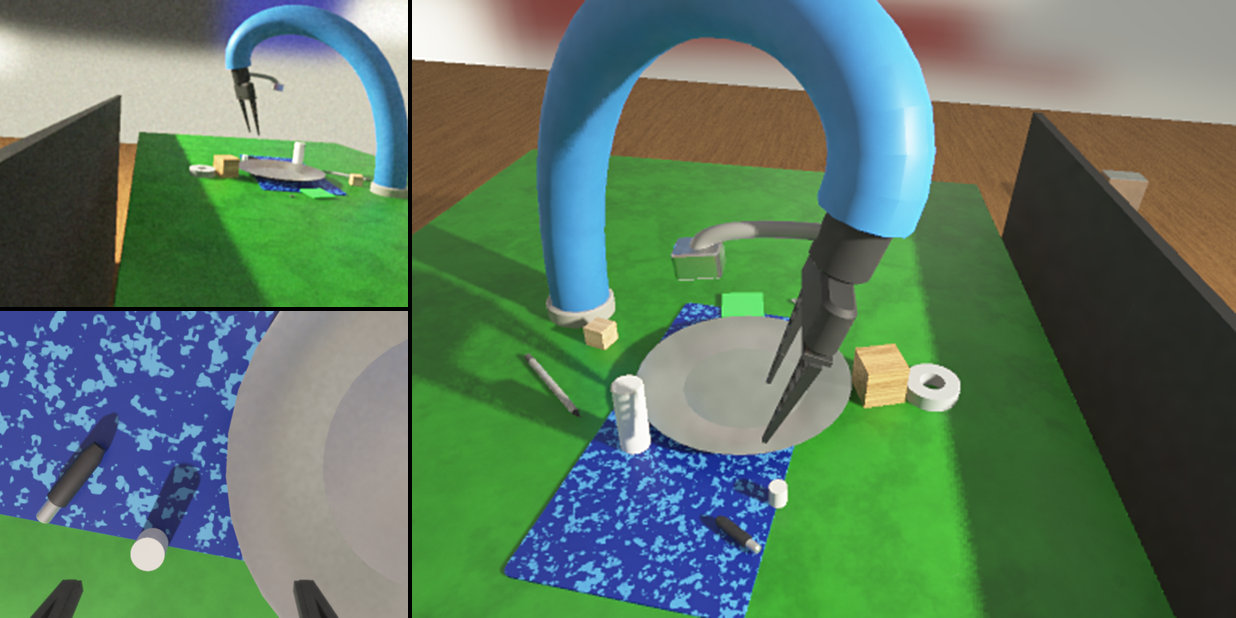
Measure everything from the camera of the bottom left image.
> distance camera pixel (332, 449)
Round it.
Around 24 cm
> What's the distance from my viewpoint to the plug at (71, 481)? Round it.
Around 23 cm
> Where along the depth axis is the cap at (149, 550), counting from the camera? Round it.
Around 23 cm
